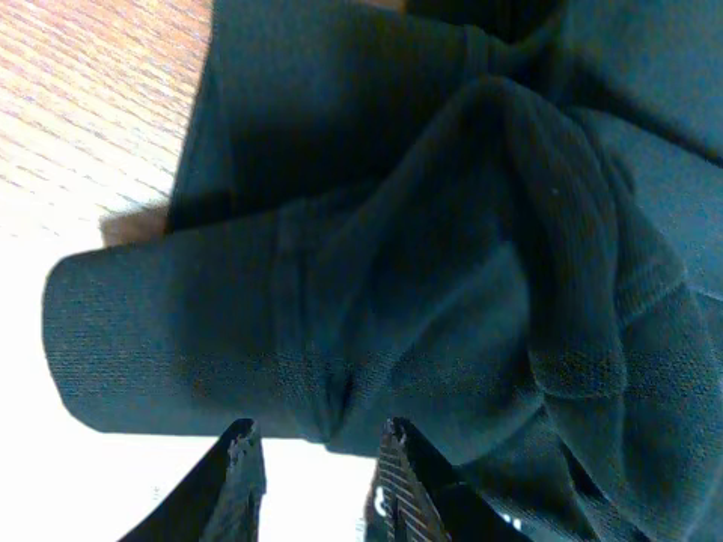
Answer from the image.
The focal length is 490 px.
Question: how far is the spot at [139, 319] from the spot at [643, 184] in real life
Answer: 15 cm

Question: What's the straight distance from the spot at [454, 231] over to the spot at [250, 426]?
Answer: 6 cm

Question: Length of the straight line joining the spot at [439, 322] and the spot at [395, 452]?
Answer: 4 cm

